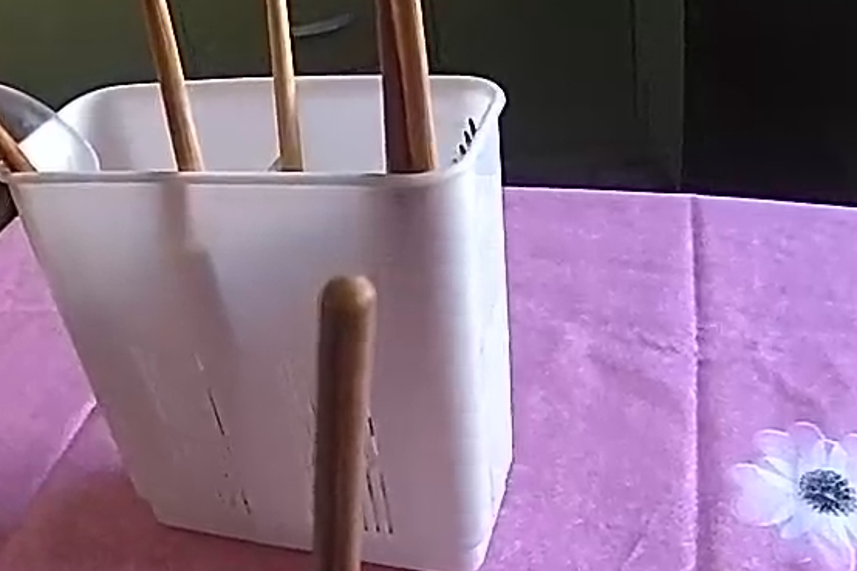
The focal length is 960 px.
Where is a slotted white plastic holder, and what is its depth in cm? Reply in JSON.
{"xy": [184, 280], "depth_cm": 27.0}
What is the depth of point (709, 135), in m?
1.487
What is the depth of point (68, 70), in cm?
174.8
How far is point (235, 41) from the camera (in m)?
1.736
